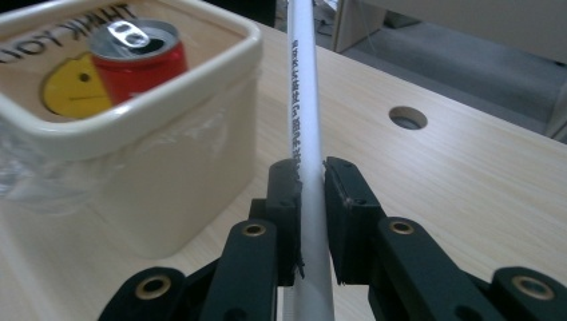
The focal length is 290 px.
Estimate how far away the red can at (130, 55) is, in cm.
17.7
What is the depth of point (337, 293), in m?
0.23
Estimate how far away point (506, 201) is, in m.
0.29
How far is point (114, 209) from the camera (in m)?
0.18
